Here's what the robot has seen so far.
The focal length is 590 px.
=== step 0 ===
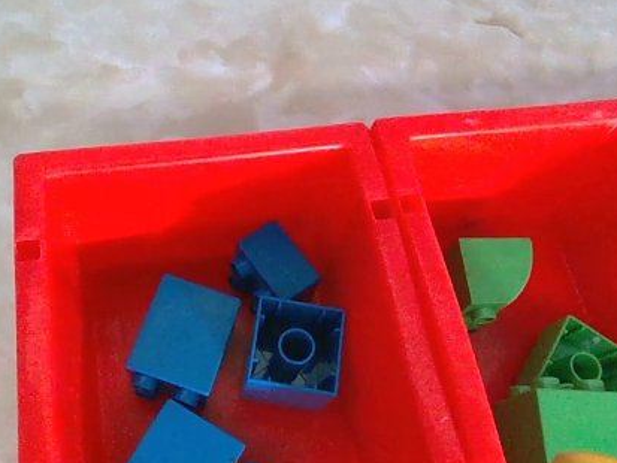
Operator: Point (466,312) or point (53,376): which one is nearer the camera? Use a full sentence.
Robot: Comparing how far point (466,312) and point (53,376) are from the camera, the nearer is point (53,376).
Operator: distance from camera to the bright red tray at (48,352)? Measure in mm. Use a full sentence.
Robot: From the lens, the bright red tray at (48,352) is about 157 mm away.
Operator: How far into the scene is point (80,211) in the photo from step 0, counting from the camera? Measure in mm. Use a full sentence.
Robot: The picture puts point (80,211) in the photo from step 0 at a depth of 201 mm.
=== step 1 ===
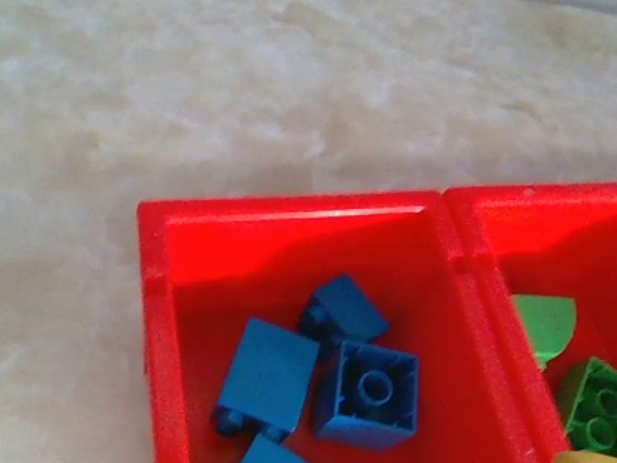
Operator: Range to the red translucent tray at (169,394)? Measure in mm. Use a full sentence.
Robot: In camera coordinates, the red translucent tray at (169,394) has a depth of 172 mm.
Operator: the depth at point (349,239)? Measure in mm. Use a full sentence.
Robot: The camera is separated from point (349,239) by 240 mm.
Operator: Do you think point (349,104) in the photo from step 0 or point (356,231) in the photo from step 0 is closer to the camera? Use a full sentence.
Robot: Comparing how far point (349,104) in the photo from step 0 and point (356,231) in the photo from step 0 are from the camera, the nearer is point (356,231) in the photo from step 0.
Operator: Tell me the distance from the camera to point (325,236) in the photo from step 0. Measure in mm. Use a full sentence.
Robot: The z-distance from the camera to point (325,236) in the photo from step 0 is 232 mm.
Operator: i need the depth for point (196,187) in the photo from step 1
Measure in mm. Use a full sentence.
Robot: Looking through the camera, point (196,187) in the photo from step 1 is about 309 mm away.
